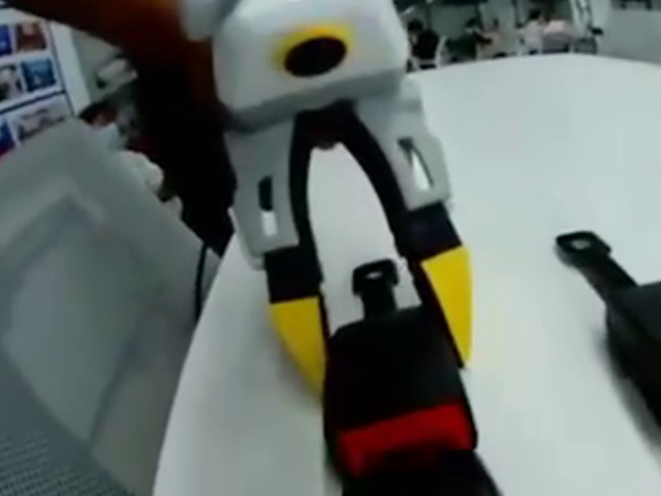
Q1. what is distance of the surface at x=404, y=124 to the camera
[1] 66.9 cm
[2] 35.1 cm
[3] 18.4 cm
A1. [3]

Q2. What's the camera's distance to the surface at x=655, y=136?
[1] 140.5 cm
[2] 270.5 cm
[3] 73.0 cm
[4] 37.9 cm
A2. [4]

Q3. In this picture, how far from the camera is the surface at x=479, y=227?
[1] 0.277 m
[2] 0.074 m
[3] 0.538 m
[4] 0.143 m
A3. [1]

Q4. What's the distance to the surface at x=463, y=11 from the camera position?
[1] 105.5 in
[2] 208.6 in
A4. [2]

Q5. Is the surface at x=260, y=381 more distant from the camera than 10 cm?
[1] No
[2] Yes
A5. [2]

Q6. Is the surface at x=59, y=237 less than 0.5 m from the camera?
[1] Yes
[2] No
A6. [1]

